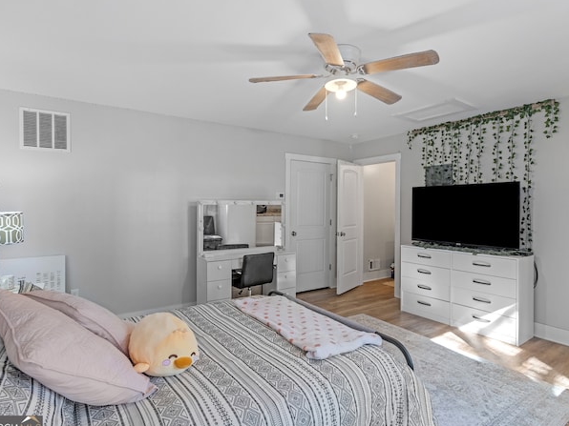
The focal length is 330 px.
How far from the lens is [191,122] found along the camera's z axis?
415 centimetres

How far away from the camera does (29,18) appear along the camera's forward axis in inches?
76.0

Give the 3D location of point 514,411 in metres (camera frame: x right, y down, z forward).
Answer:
(1.53, 1.32, 2.23)

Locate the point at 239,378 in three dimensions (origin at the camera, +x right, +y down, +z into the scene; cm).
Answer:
(-19, 68, 136)

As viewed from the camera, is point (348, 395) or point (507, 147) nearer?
point (348, 395)

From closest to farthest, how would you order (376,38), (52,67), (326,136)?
(376,38)
(52,67)
(326,136)

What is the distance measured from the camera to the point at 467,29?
2056 millimetres

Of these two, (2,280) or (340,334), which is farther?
(2,280)

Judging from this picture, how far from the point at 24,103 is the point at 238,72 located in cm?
221

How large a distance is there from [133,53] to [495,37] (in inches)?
97.8

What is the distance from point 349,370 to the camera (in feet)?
4.85

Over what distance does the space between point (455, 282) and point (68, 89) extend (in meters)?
4.51

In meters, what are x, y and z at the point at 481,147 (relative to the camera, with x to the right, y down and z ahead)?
(2.36, -0.79, 3.97)

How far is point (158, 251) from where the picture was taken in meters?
3.95

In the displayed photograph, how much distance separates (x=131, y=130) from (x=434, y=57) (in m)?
3.20

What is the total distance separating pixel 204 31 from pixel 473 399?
3.10m

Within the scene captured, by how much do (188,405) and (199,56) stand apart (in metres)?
2.25

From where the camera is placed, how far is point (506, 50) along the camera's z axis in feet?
7.66

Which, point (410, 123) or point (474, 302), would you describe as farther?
point (410, 123)

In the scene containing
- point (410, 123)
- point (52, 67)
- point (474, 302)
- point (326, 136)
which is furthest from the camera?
point (326, 136)

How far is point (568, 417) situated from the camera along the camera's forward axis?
85.5 inches

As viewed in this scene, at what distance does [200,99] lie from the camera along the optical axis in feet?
11.1

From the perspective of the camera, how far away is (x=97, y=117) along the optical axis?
11.6ft
